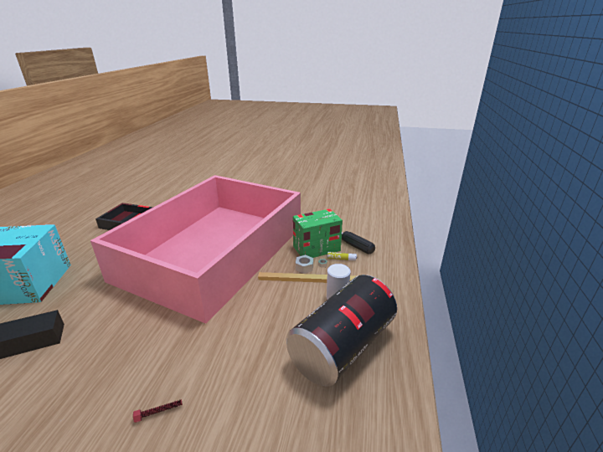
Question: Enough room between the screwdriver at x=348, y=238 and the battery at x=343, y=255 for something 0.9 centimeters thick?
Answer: Yes.

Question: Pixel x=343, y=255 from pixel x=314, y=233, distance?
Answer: ~5.8 centimeters.

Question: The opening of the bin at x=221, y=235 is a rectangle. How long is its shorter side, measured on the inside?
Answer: ~16.8 centimeters.

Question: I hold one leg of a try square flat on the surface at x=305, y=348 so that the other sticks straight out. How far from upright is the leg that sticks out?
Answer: ~90°.

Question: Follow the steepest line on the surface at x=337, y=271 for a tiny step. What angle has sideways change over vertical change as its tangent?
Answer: ~89°.

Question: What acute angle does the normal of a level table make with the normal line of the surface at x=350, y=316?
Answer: ~24°.

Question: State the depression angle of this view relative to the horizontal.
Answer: ~30°.

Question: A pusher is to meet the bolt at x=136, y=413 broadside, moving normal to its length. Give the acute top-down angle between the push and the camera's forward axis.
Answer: ~21°.

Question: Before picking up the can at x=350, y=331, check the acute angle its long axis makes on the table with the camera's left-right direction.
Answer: ~48°.

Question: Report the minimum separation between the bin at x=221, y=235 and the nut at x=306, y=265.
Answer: ~4.4 centimeters.

